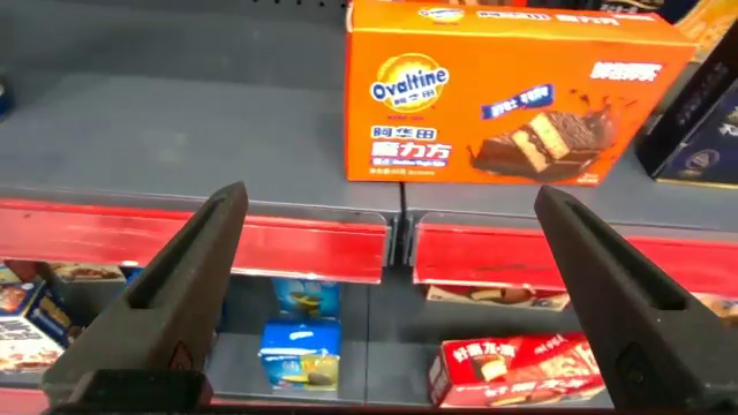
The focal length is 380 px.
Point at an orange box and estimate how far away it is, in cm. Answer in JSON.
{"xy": [506, 98], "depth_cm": 20.9}
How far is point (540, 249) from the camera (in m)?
0.235
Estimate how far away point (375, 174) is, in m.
0.248
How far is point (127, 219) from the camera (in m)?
0.229
